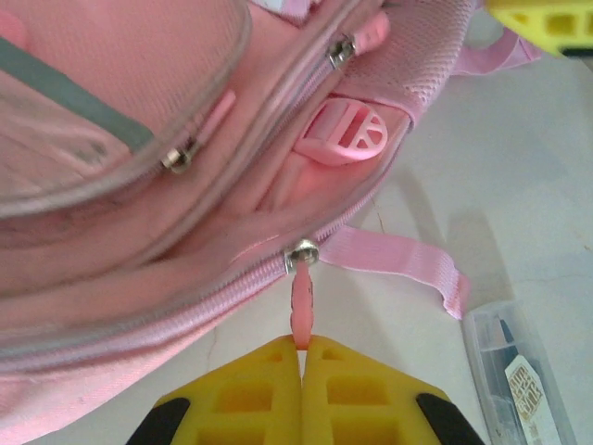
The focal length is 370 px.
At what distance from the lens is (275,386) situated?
0.069 m

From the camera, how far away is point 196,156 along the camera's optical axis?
0.455 feet

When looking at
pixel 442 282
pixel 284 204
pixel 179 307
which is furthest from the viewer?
pixel 442 282

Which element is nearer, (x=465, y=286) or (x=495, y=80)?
(x=465, y=286)

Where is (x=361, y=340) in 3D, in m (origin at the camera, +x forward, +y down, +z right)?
(0.187, 0.062, 0.033)

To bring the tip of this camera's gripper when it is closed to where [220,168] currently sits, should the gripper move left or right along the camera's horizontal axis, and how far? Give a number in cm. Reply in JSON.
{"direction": "left", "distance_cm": 3.1}

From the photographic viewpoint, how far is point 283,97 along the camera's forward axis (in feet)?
0.506

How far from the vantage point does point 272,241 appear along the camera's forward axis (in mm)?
129

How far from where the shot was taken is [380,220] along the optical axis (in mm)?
214

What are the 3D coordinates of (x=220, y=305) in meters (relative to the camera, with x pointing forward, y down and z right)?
(0.121, 0.028, -0.026)

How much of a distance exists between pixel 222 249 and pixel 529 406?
18.0 centimetres

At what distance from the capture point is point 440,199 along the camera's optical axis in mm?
235

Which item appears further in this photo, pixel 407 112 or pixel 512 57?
pixel 512 57

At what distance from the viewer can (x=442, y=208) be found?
23.3cm

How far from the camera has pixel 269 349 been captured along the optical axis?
83 mm

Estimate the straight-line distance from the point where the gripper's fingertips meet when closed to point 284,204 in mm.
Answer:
65

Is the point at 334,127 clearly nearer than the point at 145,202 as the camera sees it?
No

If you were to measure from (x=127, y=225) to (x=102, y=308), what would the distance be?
29 millimetres

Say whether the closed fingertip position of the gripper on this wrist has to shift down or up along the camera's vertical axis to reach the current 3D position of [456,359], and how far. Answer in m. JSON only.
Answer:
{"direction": "down", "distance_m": 0.043}

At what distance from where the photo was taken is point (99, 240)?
122mm

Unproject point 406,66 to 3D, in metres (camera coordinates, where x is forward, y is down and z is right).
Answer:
(0.172, -0.073, 0.052)

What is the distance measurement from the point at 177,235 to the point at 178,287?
2.0cm

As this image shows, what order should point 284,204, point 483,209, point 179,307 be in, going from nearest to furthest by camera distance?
point 179,307
point 284,204
point 483,209

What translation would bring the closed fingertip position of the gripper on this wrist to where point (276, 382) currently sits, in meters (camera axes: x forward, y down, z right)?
(-0.023, -0.004, -0.006)

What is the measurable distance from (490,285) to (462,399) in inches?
2.82

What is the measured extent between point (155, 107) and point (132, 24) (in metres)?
0.035

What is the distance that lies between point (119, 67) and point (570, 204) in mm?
315
